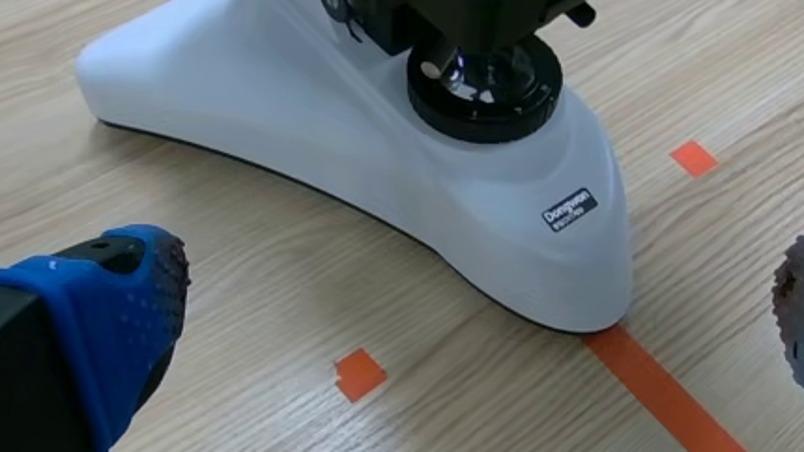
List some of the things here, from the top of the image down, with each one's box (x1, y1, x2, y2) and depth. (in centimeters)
- orange tape square: [671, 140, 718, 177]; 39.4 cm
- orange tape strip: [337, 349, 387, 403]; 32.1 cm

